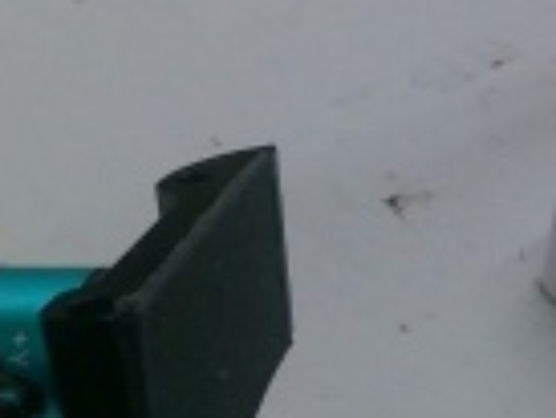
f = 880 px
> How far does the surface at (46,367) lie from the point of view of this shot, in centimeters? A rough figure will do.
8
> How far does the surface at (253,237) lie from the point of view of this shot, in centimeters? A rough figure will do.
10
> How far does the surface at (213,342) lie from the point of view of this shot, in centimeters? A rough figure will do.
9
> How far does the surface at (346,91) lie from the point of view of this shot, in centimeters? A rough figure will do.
28
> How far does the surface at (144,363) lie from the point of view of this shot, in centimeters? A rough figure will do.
8
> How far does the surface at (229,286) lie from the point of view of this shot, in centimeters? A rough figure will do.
9
